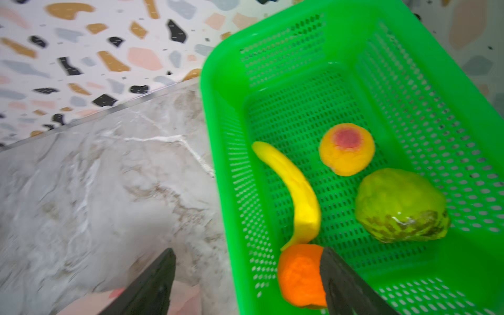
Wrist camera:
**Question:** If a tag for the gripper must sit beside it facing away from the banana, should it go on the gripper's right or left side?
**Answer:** left

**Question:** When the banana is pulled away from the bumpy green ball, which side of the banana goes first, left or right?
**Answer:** left

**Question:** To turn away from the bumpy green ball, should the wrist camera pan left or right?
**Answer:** left

